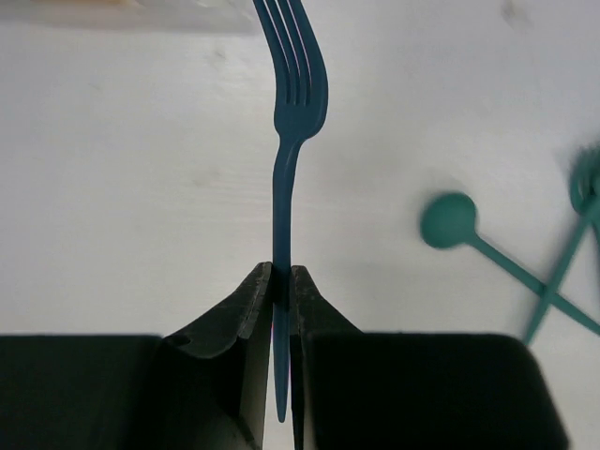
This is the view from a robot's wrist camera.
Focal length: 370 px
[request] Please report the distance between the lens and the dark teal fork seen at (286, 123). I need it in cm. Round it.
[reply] approximately 12cm
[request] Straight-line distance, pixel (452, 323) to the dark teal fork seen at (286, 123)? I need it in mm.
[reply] approximately 223mm
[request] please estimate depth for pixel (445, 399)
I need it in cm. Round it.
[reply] approximately 3cm
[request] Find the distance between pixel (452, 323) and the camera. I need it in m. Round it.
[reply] approximately 0.28m
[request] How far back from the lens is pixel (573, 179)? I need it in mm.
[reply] approximately 247mm
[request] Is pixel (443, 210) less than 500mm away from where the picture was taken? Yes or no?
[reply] yes
